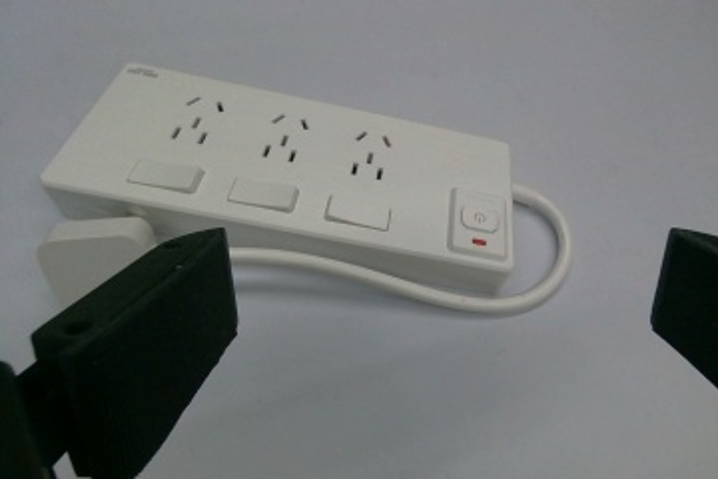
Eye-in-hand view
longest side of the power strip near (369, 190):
20.9 cm
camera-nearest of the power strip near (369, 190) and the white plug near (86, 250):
the white plug
